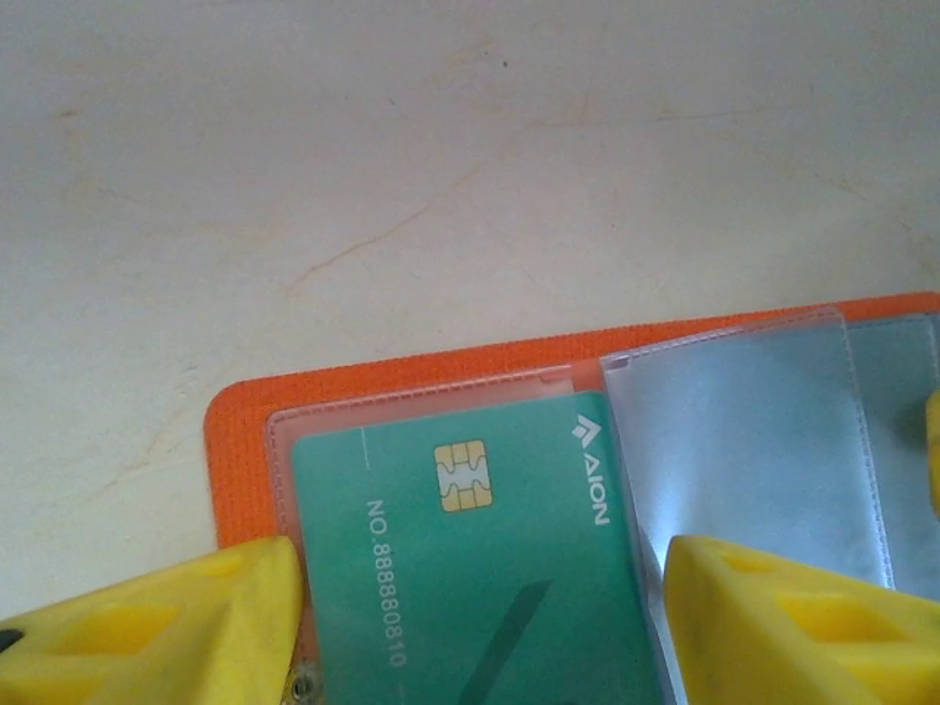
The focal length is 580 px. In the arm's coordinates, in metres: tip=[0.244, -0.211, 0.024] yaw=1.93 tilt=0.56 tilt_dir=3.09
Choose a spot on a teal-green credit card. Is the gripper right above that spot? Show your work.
Teal-green credit card: pixel (470, 558)
Going straight down, the gripper lands at: (477, 562)
Gap right in the image ≈ -0.002 m
Gap up in the image ≈ 0.002 m
Image right, in the arm's axes = (cos(yaw), sin(yaw)) = (cos(1.93), sin(1.93)) = (-0.352, 0.936)
Image up, in the arm's axes = (-sin(yaw), cos(yaw)) = (-0.936, -0.352)
Move = gap right × image right + gap up × image up = -0.002 × (-0.352, 0.936) + 0.002 × (-0.936, -0.352) = (-0.001, -0.003) m
Target = tip + move = (0.244, -0.211) + (-0.001, -0.003) = (0.243, -0.214) m
Length of the move = √((-0.001)² + (-0.003)²) = 0.003 m
Lined up (within 0.02 m)? 0.003 < 0.02, so yes
